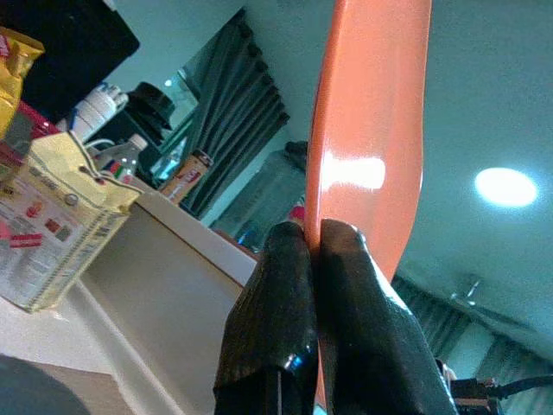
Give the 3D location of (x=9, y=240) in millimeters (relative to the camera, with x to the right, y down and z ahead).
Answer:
(-337, 42, 429)

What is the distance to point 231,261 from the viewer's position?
0.48m

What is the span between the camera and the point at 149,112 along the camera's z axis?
0.92 meters

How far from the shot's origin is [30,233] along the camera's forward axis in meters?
0.43

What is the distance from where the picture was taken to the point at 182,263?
524 mm

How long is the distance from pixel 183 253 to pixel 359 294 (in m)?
0.49

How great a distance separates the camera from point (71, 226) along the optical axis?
0.44m

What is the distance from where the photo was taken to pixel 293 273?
2.66 inches

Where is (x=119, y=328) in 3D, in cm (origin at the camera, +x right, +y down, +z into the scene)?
(-23.3, 17.8, 50.3)

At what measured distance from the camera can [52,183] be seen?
1.438ft

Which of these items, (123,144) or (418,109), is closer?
(418,109)

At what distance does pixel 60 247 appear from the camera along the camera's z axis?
0.44 meters

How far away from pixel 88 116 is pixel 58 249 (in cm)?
31.1

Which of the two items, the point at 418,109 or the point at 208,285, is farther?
the point at 208,285

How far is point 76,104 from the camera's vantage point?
0.63 m

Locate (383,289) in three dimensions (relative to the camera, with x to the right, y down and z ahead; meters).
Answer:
(0.019, 0.016, 0.066)

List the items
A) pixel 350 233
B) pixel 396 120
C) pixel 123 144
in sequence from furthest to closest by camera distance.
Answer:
pixel 123 144 > pixel 396 120 > pixel 350 233

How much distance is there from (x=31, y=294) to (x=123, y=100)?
0.41m

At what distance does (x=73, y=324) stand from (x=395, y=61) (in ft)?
1.76

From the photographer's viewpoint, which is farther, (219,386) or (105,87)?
(105,87)

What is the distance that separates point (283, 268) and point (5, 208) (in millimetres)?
498

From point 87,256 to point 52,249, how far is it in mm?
54

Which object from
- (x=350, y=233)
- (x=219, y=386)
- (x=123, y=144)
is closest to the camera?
(x=219, y=386)
